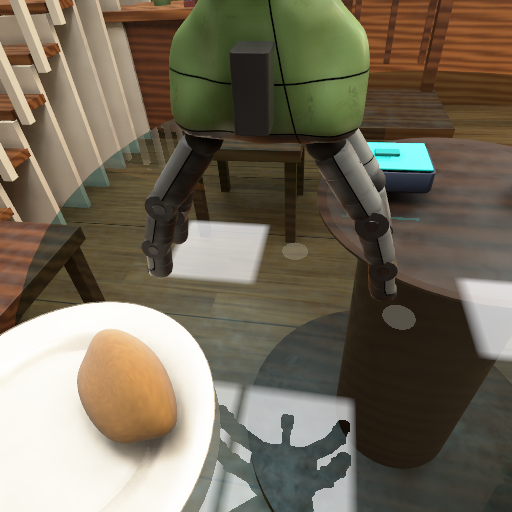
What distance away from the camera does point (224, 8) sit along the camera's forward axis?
0.143 metres

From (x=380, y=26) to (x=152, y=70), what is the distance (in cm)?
156.5

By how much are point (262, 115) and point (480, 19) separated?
309.5 centimetres

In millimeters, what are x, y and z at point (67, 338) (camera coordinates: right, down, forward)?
(-188, 82, 373)

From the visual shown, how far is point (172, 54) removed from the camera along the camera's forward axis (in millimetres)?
170

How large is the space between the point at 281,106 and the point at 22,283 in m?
0.961

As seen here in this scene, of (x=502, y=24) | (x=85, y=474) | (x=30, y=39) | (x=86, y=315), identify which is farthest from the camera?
(x=502, y=24)

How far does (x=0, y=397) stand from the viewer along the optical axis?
13.28 inches

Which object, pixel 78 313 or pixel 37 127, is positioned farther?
pixel 37 127

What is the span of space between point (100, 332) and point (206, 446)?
0.139m

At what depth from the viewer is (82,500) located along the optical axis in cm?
27.1

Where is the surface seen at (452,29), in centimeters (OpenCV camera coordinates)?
(130.9, -150.9, 250.0)

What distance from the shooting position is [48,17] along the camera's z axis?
1.633 metres

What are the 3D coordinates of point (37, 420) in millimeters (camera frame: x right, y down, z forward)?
(-186, 140, 319)

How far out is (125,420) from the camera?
0.278 metres

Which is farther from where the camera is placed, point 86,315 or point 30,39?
point 30,39

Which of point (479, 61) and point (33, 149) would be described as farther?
point (479, 61)

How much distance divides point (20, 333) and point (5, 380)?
1.90 inches

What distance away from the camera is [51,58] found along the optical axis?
173.5 centimetres

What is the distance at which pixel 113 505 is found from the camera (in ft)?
0.864

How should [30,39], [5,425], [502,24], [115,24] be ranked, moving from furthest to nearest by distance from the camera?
[502,24], [115,24], [30,39], [5,425]

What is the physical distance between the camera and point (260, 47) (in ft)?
0.448

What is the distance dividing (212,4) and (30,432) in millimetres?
341
